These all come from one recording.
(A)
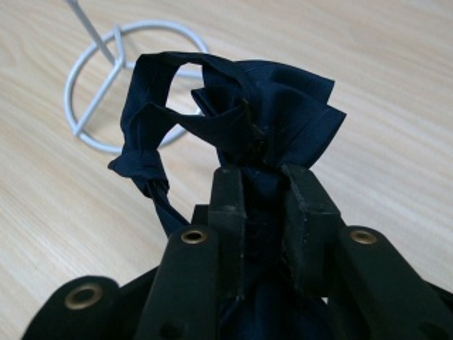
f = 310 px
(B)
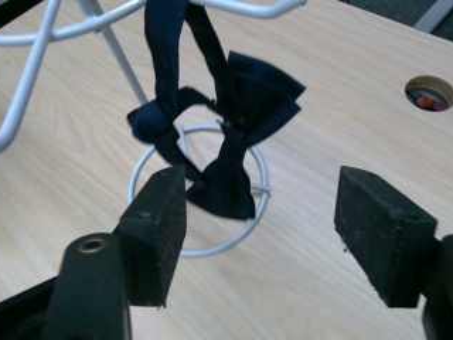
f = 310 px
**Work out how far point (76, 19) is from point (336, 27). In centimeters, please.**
36.9cm

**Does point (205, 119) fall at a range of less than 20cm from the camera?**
no

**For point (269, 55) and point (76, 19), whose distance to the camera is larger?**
point (76, 19)

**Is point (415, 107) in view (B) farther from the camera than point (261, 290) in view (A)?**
yes

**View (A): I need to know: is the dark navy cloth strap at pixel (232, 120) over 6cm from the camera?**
yes

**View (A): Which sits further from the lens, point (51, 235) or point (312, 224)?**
point (51, 235)

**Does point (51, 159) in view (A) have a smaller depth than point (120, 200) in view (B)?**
yes

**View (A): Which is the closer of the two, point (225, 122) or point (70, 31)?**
point (225, 122)

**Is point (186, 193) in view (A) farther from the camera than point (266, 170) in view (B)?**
no

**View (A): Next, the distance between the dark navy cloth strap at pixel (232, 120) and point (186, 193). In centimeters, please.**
14.2cm

